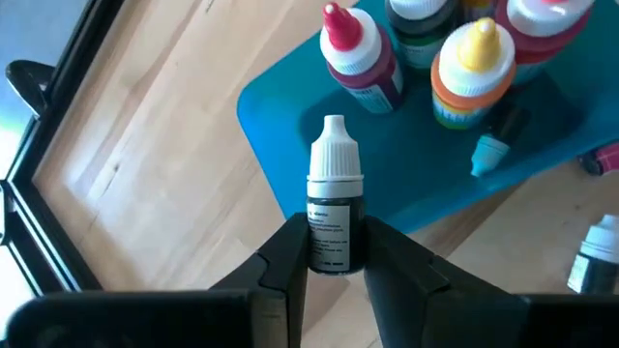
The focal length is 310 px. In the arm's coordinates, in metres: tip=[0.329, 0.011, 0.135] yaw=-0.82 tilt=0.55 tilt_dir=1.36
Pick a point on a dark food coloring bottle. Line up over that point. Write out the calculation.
Dark food coloring bottle: at (335, 209)
Spot straight below the gripper: (340, 231)
Error right in the image ≈ 0.003 m
Error up in the image ≈ 0.008 m
Image right, in the arm's axes = (cos(yaw), sin(yaw)) = (cos(-0.82), sin(-0.82)) = (0.682, -0.731)
Image up, in the arm's axes = (-sin(yaw), cos(yaw)) = (0.731, 0.682)
Move = error right × image right + error up × image up = 0.003 × (0.682, -0.731) + 0.008 × (0.731, 0.682) = (0.008, 0.003) m
Goal = tip + move = (0.329, 0.011) + (0.008, 0.003) = (0.337, 0.014) m
Length of the move = √(0.008² + 0.003²) = 0.009 m
Lined up before moving (within 0.02 m)? 0.009 < 0.02, so yes
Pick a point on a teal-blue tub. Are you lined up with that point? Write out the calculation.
Teal-blue tub: at (289, 115)
Spot straight below the gripper: (340, 231)
Error right in the image ≈ -0.048 m
Error up in the image ≈ 0.065 m
Image right, in the arm's axes = (cos(yaw), sin(yaw)) = (cos(-0.82), sin(-0.82)) = (0.682, -0.731)
Image up, in the arm's axes = (-sin(yaw), cos(yaw)) = (0.731, 0.682)
Move = error right × image right + error up × image up = -0.048 × (0.682, -0.731) + 0.065 × (0.731, 0.682) = (0.015, 0.079) m
Goal = tip + move = (0.329, 0.011) + (0.015, 0.079) = (0.344, 0.090) m
Length of the move = √(0.015² + 0.079²) = 0.080 m
Lined up (within 0.02 m)? 0.080 ≥ 0.02, so no
